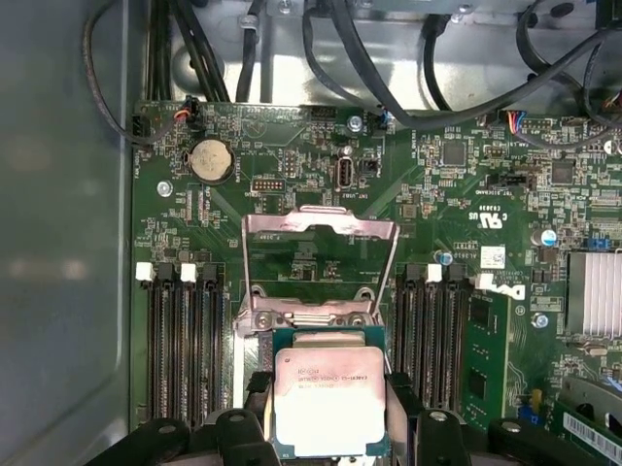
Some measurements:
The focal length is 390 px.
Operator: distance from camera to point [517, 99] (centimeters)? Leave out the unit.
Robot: 18.6
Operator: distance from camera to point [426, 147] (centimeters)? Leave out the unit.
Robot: 19.7
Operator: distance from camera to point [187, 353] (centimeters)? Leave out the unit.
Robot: 19.3
